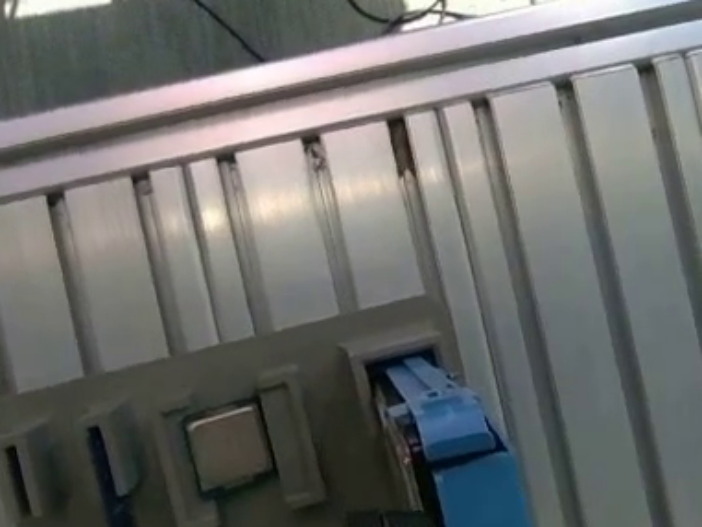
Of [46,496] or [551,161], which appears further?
[551,161]

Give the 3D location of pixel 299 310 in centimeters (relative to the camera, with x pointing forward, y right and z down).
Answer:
(33.3, -2.4, 2.1)

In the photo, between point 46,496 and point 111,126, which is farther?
point 111,126

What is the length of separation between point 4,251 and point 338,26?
0.94m

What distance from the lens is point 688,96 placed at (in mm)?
343

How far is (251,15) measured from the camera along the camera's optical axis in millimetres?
1177

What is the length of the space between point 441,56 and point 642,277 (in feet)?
0.45

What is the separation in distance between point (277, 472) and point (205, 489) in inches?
1.25

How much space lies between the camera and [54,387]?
1.055ft

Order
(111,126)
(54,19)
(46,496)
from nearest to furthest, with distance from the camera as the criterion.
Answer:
(46,496) → (111,126) → (54,19)

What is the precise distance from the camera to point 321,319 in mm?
327

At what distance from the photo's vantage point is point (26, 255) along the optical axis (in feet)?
1.08

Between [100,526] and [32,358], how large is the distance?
8.1cm

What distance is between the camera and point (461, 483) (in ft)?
0.57

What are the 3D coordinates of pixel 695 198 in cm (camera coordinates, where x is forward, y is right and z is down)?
(34.2, 16.0, -3.0)

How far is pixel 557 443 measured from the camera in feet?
1.11

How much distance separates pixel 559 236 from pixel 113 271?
205mm

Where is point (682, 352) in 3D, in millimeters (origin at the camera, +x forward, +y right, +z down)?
(340, 153, 41)

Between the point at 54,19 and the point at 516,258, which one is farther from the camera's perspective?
the point at 54,19

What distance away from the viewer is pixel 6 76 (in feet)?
3.80

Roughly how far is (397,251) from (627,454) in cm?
14.1

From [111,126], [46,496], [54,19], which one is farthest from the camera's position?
[54,19]

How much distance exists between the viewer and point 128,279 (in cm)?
33.1
